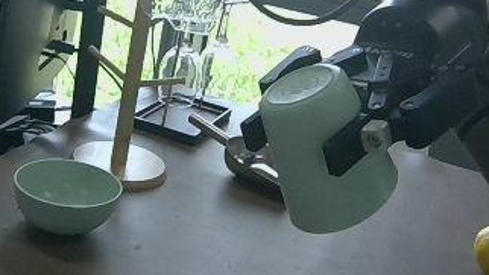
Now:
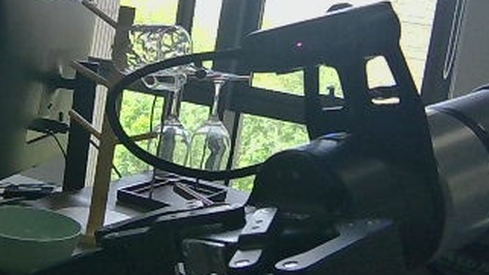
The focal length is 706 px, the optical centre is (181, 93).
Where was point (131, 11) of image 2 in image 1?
out of view
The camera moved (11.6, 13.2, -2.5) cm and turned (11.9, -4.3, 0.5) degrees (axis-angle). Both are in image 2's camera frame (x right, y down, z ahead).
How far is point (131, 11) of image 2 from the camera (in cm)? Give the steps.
Match in image 1: out of view, so can't triangulate
Depth by eye ≈ 102.2 cm
